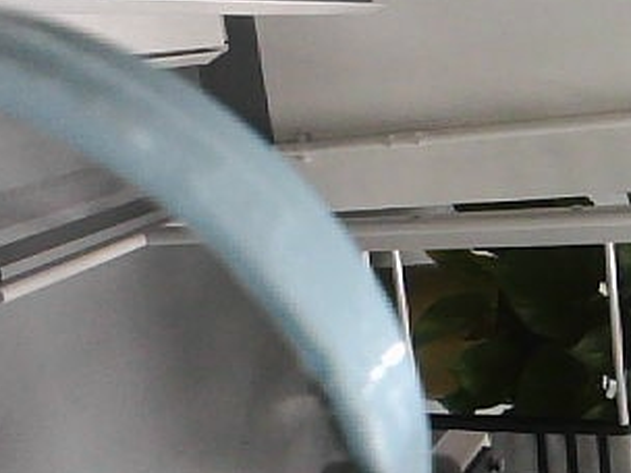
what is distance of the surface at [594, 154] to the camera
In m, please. 1.329 m
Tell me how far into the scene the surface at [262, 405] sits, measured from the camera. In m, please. 1.764 m
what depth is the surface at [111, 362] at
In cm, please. 143.9 cm
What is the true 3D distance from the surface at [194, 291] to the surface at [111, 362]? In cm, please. 22.1 cm
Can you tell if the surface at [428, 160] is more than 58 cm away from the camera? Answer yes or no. Yes
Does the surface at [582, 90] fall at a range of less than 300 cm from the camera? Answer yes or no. Yes
